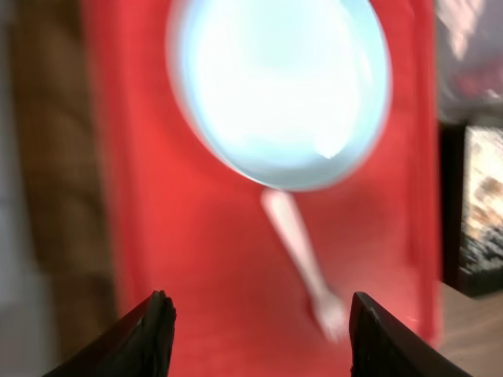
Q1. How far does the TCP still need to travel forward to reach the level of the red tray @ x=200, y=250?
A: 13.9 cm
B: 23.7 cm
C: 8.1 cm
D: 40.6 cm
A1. A

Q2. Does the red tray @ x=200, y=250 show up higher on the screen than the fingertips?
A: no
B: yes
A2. B

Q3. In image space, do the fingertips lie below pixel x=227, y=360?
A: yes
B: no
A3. B

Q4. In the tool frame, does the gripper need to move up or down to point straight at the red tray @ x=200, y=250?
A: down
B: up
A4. A

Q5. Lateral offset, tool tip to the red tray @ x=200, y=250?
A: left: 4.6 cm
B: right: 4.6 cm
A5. A

